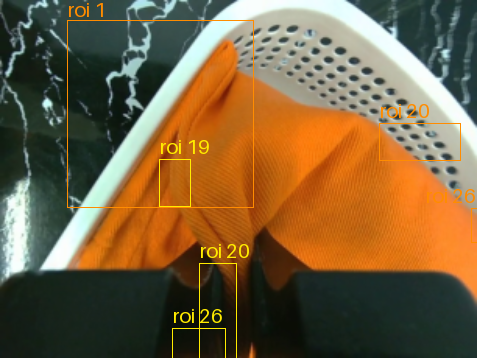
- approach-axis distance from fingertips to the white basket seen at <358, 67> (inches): 4.0
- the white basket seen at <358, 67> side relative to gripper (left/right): right
